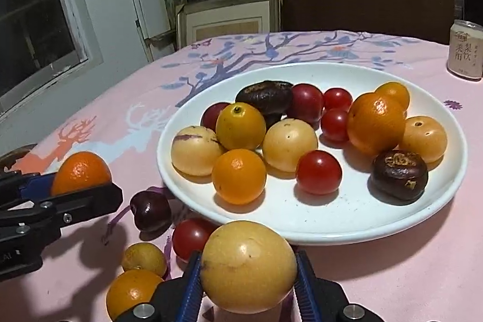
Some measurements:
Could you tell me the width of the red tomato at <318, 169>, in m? 0.029 meters.
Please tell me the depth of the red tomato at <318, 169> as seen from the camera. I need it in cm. 17.5 centimeters.
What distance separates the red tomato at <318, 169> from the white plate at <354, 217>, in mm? 38 millimeters.
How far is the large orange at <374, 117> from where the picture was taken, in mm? 179 millimeters.
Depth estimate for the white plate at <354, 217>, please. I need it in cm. 17.1 centimeters.
